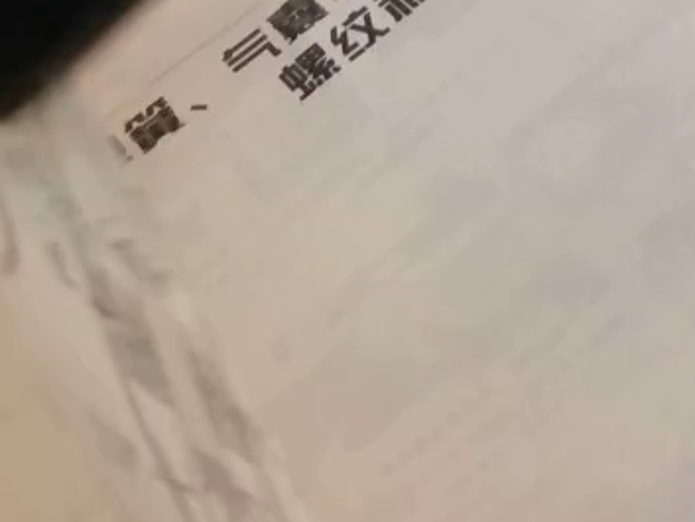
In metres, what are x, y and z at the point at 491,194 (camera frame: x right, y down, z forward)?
(0.030, -0.014, 0.248)

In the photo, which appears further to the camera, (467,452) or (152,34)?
(152,34)

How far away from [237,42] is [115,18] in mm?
38

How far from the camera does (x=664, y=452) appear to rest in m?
0.208

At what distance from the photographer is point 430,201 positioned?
0.253 metres

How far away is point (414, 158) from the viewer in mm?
260

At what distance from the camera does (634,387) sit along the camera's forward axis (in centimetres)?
21.6

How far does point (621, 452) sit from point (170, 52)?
0.159m

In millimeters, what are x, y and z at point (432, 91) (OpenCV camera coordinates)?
(19, -38, 268)

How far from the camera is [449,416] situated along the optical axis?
0.226 metres

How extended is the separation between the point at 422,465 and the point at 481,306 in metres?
0.035

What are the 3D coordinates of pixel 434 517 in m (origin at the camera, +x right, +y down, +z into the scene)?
(0.016, 0.047, 0.216)

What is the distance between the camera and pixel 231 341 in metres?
0.251

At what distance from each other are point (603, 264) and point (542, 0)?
7.1 cm

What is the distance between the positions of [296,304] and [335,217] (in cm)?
2.2

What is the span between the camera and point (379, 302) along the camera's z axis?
0.245m

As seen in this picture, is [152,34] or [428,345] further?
[152,34]

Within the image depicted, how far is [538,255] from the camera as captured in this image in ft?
0.777

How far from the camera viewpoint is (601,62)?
0.837 ft

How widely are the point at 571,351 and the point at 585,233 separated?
0.026 m
